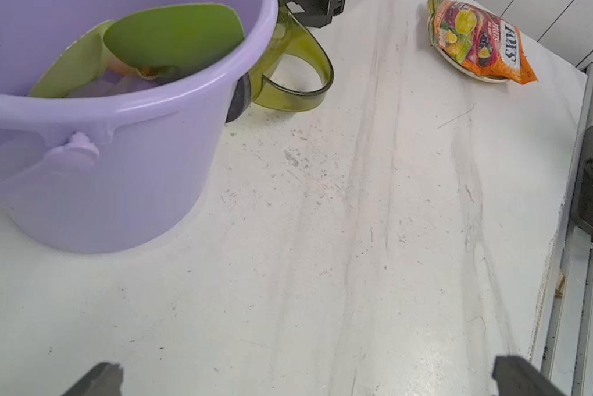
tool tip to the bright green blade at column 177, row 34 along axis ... 17.5 cm
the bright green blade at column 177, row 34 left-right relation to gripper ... left
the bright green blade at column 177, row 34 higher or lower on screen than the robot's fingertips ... higher
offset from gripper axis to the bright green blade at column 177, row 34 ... left 6.8 cm, up 4.2 cm
